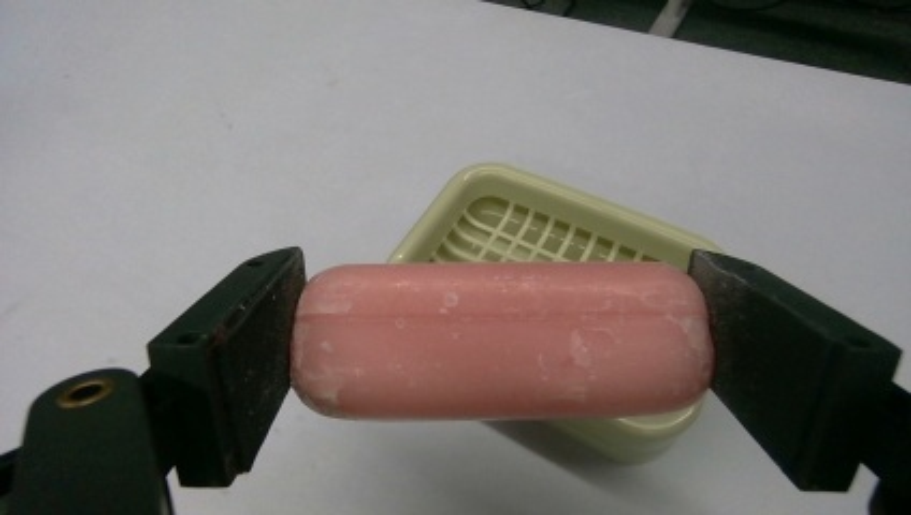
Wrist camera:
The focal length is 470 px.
I'm curious how wide the pink soap bar is. Round it. Write numbers in words.
Three centimetres.

How long do you think the pink soap bar is? Round it. Write numbers in words.
Seven centimetres.

please estimate depth for the pink soap bar
Round it. Write numbers in words.
Eight centimetres.

